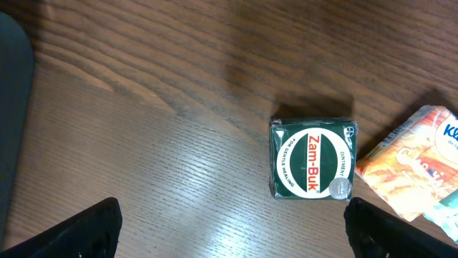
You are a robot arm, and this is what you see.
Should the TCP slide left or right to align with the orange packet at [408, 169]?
Right.
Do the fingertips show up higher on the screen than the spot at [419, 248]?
Yes.
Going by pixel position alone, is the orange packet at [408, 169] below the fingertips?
No.
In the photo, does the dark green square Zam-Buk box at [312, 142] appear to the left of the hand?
No.
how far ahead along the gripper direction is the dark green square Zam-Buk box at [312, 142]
~80 mm.
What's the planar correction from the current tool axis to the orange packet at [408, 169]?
Right by 129 mm, down by 27 mm.
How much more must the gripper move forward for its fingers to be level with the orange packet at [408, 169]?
~66 mm.
